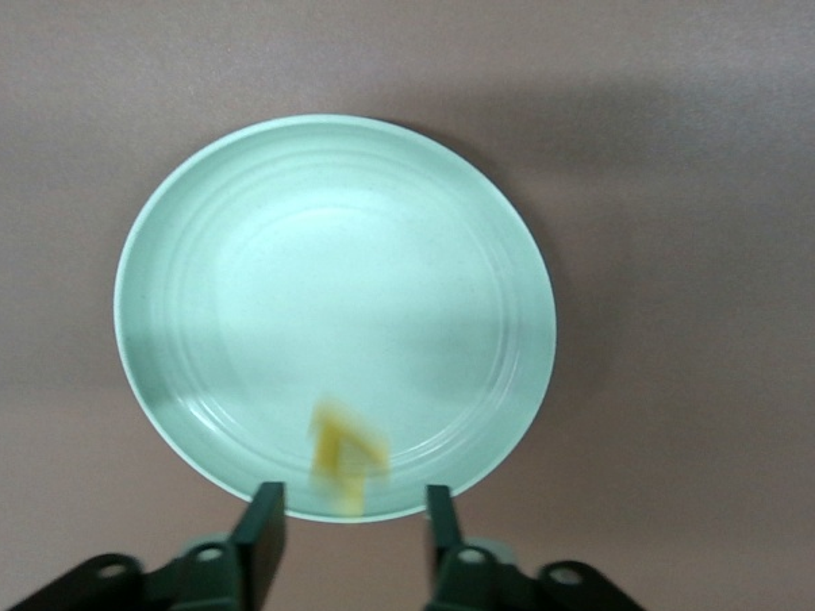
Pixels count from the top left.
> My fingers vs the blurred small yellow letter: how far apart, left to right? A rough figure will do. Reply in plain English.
1cm left, approximately.
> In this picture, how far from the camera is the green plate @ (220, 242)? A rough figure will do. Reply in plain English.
Roughly 24cm from the viewpoint.
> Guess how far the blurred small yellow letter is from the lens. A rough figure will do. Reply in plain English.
About 28cm from the camera.
